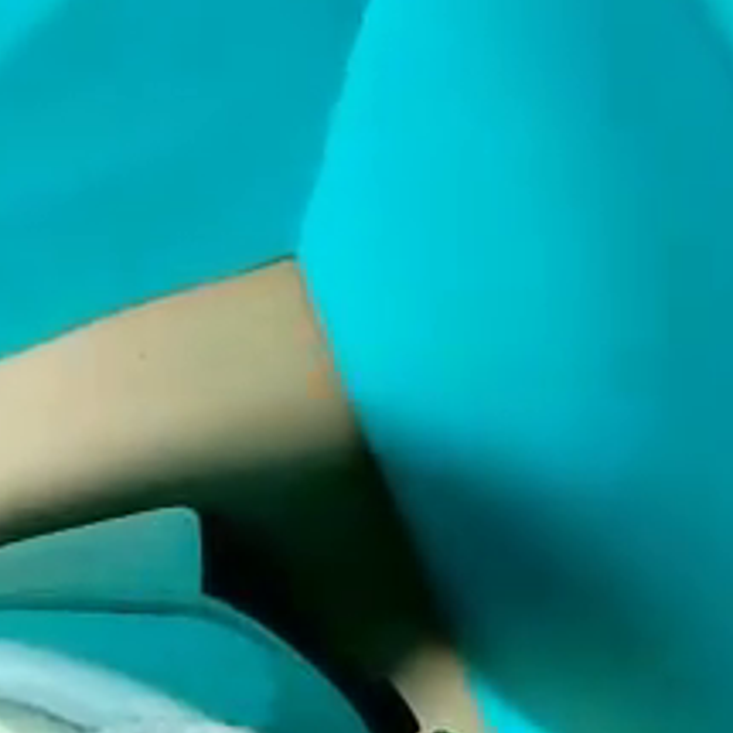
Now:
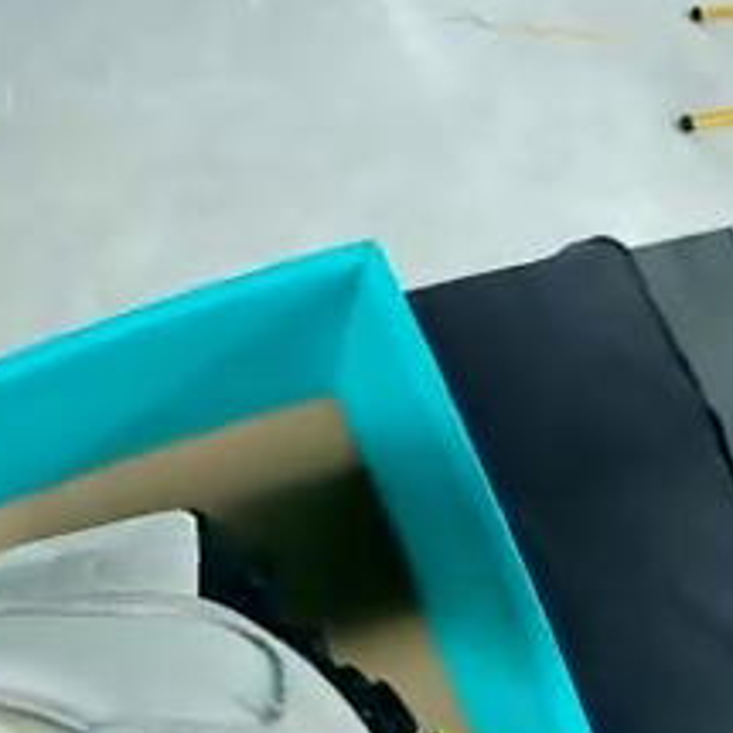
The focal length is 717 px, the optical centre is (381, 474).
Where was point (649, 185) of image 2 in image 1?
hidden
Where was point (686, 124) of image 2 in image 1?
out of view
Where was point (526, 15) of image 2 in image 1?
out of view
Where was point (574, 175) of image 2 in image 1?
hidden
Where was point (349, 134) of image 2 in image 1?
out of view
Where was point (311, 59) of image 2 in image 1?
out of view
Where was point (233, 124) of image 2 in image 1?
out of view
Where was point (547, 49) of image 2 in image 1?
out of view
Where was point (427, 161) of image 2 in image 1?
hidden
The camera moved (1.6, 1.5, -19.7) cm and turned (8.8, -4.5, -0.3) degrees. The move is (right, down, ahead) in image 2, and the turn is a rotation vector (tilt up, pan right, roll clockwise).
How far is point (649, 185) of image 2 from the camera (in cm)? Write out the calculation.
Match in image 1: hidden, so can't triangulate
Estimated depth ≈ 141.3 cm
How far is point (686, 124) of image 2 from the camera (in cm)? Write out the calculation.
Match in image 1: out of view, so can't triangulate
Estimated depth ≈ 144.6 cm
